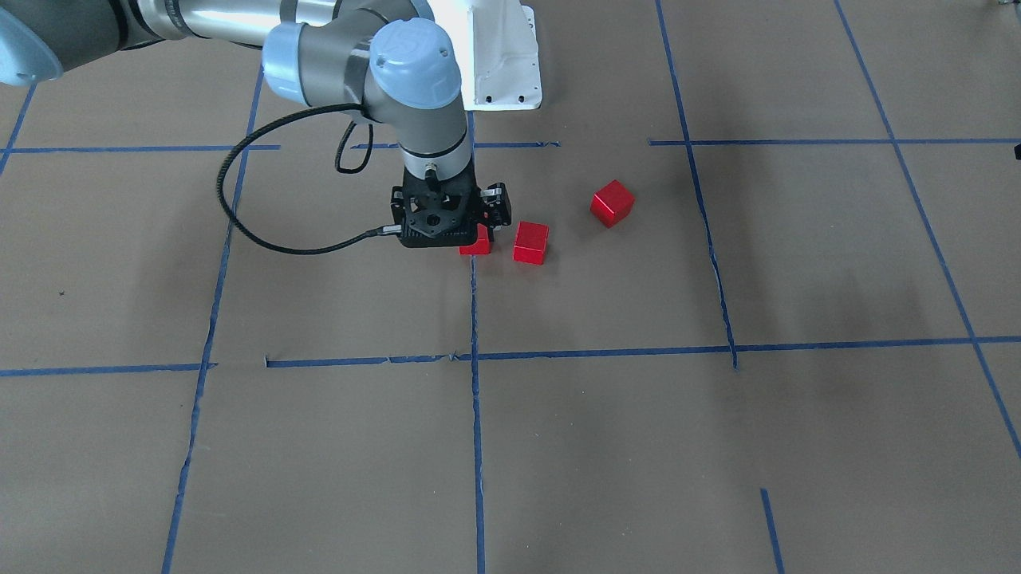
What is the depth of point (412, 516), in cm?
74.1
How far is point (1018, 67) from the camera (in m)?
1.131
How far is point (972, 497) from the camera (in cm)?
78.2
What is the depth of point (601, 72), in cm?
107.6
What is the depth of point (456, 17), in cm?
92.9
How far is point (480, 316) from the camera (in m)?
0.863
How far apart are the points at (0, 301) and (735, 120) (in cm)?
126.9
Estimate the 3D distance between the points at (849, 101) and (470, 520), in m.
1.044
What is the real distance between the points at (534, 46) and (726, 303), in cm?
60.6
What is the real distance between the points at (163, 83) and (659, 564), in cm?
116.2
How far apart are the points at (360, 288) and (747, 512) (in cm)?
65.3
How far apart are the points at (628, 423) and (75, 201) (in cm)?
96.7
